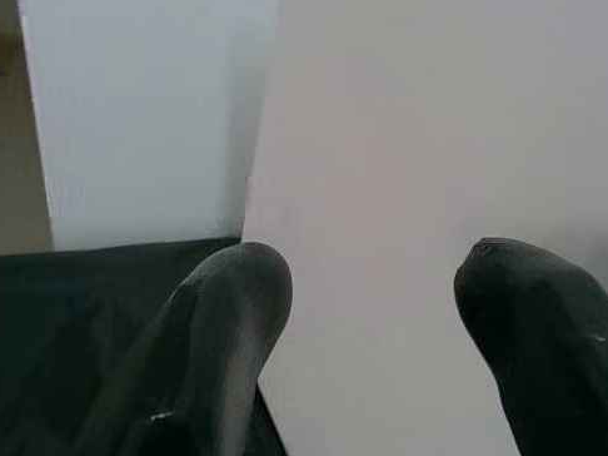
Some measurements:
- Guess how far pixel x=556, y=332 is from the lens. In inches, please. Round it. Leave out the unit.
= 3
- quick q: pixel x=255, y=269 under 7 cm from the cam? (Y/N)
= N.
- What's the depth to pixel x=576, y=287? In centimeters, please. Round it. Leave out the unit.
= 7
